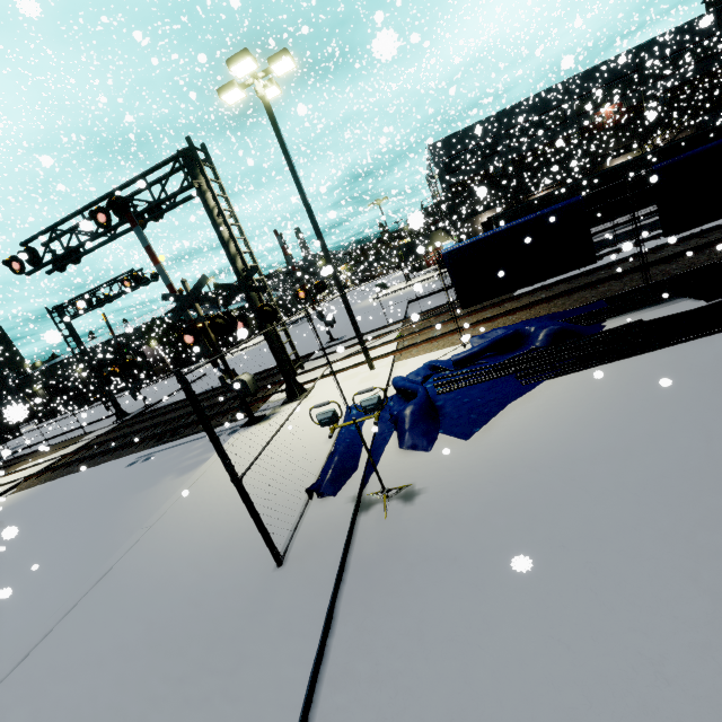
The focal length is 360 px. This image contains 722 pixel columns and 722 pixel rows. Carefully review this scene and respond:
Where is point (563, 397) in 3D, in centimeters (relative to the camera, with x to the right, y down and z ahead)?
(377, 68, 671)

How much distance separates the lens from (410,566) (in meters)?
4.42

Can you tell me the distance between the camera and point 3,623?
699cm

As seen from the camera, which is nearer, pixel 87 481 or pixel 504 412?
pixel 504 412

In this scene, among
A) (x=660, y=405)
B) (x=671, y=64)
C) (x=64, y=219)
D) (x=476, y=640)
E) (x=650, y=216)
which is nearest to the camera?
(x=476, y=640)

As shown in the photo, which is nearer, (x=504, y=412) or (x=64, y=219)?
(x=504, y=412)

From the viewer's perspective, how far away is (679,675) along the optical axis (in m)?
2.61

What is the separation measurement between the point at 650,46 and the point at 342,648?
62.2 metres

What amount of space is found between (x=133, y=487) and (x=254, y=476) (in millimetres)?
6109

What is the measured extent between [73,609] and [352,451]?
210 inches

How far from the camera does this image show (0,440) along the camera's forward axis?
35438 millimetres

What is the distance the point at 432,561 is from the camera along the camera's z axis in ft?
14.4

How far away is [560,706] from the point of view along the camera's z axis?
270cm

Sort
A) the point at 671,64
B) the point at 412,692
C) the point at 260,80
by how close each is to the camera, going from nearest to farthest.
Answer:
the point at 412,692 → the point at 260,80 → the point at 671,64

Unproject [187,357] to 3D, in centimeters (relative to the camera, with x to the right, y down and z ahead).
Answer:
(-2566, -59, 5350)

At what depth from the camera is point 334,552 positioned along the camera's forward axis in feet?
16.2

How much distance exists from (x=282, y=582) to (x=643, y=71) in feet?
199

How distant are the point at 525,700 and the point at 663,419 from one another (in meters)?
4.26

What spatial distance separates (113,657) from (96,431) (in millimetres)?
25973

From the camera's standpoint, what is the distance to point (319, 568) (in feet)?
15.6

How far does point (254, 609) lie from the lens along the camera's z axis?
4.53 m

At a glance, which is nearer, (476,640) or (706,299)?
(476,640)

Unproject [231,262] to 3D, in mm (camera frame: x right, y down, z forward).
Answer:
(-4347, -3322, 12148)
